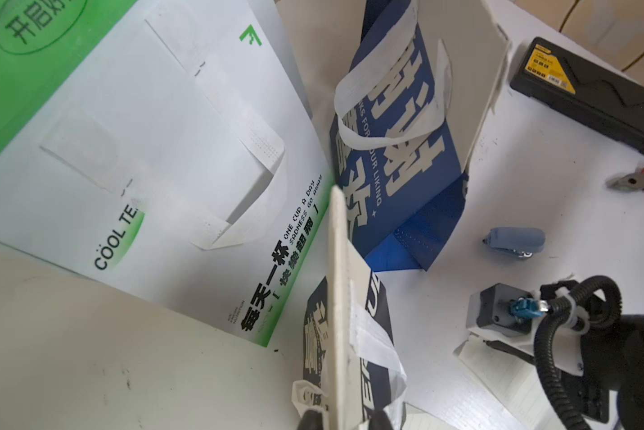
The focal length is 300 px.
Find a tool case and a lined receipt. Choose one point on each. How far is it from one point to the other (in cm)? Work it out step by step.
Tool case: pixel (630, 113), depth: about 43.3 cm
Lined receipt: pixel (510, 376), depth: about 34.0 cm
Difference in the image plane: about 38.9 cm
Depth difference = 43.3 - 34.0 = 9.3 cm
Distance = sqrt(difference in the image plane^2 + depth difference^2) = sqrt(38.9^2 + 9.3^2) = 40.0 cm
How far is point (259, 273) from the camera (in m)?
0.28
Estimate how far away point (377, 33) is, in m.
0.29
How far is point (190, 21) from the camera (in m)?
0.18
